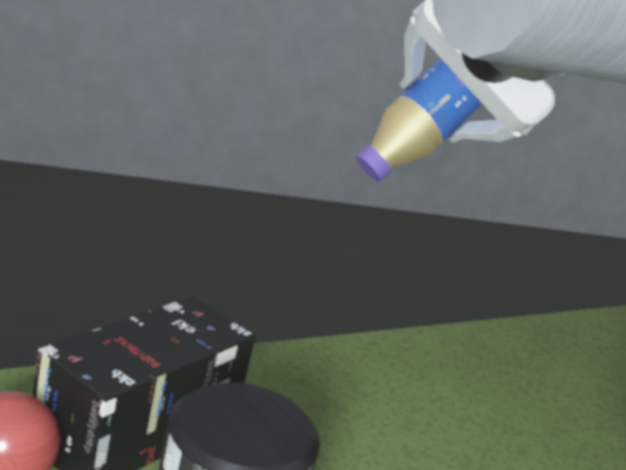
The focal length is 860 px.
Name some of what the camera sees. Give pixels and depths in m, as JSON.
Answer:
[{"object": "ball", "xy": [6, 443], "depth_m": 0.455}, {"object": "box", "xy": [133, 385], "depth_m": 0.487}, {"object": "bottle", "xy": [419, 121], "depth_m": 0.716}]

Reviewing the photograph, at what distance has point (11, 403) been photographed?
46.8cm

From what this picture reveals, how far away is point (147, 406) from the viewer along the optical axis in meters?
0.505

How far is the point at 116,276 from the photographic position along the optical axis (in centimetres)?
222.7

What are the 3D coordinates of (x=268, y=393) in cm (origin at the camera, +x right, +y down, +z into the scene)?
(-2.3, 8.1, 43.8)

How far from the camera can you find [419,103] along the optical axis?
0.719 m

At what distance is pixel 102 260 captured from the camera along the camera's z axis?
7.519 ft

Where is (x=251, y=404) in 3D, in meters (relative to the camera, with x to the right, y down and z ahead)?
(-0.030, 0.084, 0.426)

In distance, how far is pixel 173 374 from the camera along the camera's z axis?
1.684 ft

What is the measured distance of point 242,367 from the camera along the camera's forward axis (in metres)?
0.575

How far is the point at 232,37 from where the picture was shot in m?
2.768
